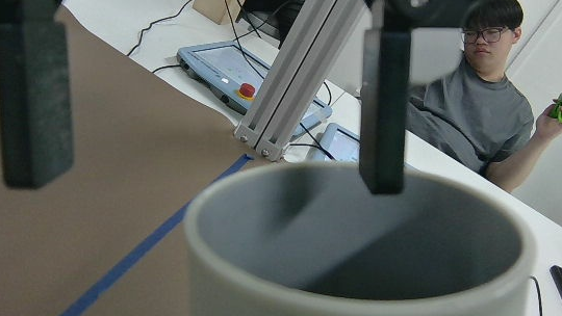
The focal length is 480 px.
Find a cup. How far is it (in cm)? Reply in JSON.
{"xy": [315, 271], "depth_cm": 16.6}
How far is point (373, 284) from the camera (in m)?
0.164
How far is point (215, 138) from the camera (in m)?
0.602
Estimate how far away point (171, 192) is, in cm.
48.2
